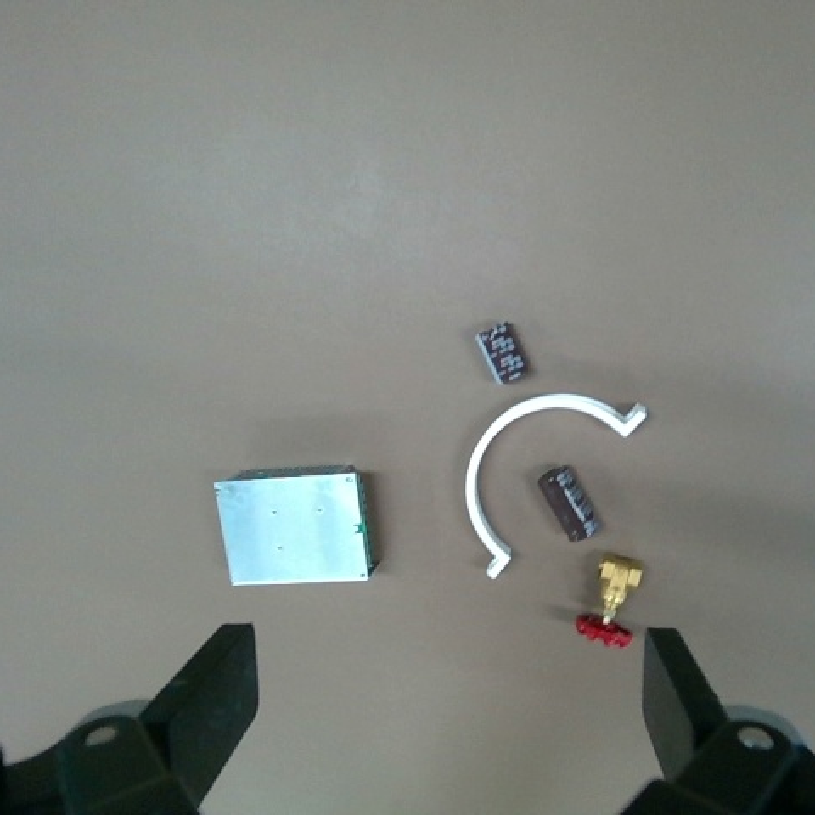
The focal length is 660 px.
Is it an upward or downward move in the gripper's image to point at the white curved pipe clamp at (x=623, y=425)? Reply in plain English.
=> Seen from the hand camera, aiming at the white curved pipe clamp at (x=623, y=425) calls for a shift up.
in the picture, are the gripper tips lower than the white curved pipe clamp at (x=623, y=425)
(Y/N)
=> Y.
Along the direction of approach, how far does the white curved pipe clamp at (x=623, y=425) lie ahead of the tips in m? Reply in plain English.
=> Along the tool axis, the white curved pipe clamp at (x=623, y=425) sits beyond the tool tip by 0.390 metres.
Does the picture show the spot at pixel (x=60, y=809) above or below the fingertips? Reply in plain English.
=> In the picture, the spot at pixel (x=60, y=809) is below the fingertips.
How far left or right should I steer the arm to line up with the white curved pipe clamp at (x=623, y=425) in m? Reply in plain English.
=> Lining my fingers up with the white curved pipe clamp at (x=623, y=425) takes a sideways move of 0.121 metres to the right.
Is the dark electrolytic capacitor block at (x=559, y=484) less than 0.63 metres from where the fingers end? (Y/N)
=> Y
